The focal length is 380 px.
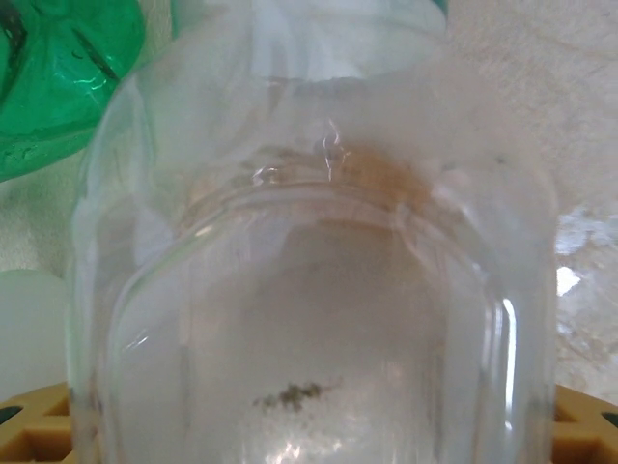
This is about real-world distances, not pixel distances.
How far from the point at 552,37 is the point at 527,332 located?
6.5 cm

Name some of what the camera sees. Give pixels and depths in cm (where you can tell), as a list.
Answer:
- clear bottle (319,291)
- green bottle (58,68): 6.5 cm

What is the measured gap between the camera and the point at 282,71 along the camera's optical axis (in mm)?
88

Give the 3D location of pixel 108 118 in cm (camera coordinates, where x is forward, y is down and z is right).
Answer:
(9.7, -2.9, -5.1)

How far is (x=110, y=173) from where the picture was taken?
10.0 centimetres

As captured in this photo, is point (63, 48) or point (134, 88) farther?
point (134, 88)

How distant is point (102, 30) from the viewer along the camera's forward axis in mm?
80

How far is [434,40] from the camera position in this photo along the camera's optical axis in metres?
0.082

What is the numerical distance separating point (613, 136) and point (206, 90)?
0.300ft

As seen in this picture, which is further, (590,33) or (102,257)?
(102,257)

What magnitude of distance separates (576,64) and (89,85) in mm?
98

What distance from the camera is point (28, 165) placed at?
0.262 feet

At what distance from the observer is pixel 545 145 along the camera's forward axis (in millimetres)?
82

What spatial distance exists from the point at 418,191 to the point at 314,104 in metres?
0.031

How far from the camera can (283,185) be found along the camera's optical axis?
89 millimetres

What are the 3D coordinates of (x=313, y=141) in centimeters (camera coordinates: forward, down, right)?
(8.8, -2.0, 0.2)

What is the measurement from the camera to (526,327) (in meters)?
0.090
